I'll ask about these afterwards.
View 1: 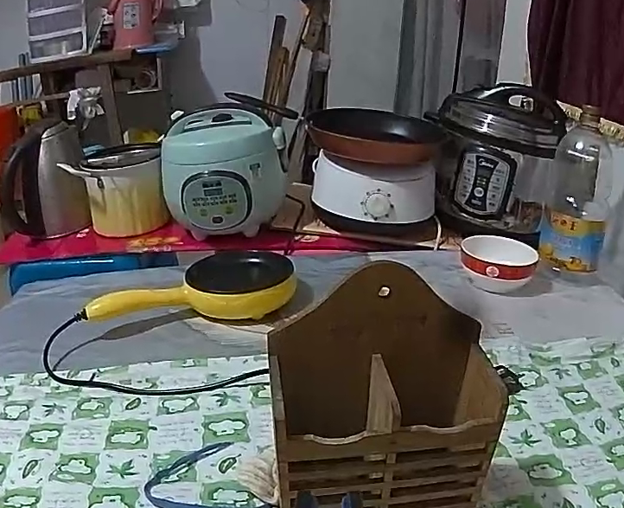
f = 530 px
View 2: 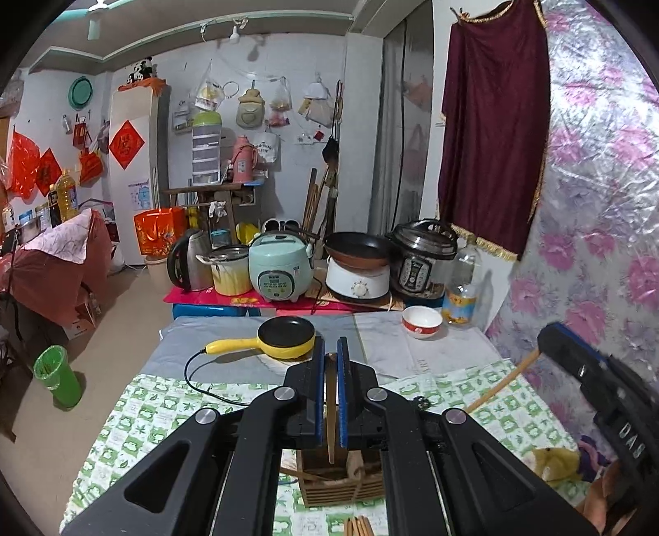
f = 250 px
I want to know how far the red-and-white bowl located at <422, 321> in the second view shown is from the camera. Approximately 684 mm.
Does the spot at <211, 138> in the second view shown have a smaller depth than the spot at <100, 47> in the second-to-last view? Yes.
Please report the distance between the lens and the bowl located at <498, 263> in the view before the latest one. Approximately 730 mm.
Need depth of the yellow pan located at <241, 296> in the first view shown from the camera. Approximately 661 mm.
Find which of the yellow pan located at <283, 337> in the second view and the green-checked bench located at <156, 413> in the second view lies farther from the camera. The yellow pan.
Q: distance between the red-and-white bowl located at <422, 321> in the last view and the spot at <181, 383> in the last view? Approximately 651 mm.
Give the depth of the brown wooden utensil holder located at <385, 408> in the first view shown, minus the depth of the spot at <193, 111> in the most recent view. -1343 mm.
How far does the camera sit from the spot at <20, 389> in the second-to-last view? Approximately 529 mm.
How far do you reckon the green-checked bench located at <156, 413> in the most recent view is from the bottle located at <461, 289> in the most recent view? Approximately 851 mm.
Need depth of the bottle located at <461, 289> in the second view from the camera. Approximately 694 mm.
